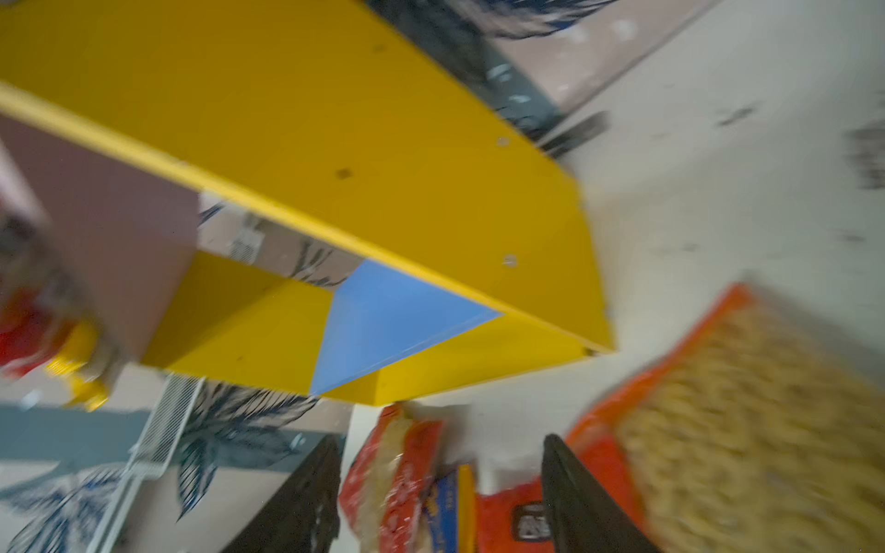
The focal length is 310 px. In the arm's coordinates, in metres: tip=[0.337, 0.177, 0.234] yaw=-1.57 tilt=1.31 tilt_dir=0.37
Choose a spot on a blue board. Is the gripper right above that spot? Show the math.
Blue board: at (394, 315)
Going straight down, the gripper lands at: (694, 491)
Gap right in the picture ≈ -0.207 m
Gap up in the picture ≈ 0.172 m
Picture right, in the arm's axes = (cos(yaw), sin(yaw)) = (cos(-1.57), sin(-1.57)) = (0.001, -1.000)
Picture up, in the arm's axes = (-sin(yaw), cos(yaw)) = (1.000, 0.001)
Move = gap right × picture right + gap up × picture up = -0.207 × (0.001, -1.000) + 0.172 × (1.000, 0.001) = (0.172, 0.207) m
Target = tip + move = (0.337, 0.177) + (0.172, 0.207) = (0.509, 0.384) m
Distance to move = √(0.172² + 0.207²) = 0.269 m
Lined up (within 0.02 m)? 0.269 ≥ 0.02, so no
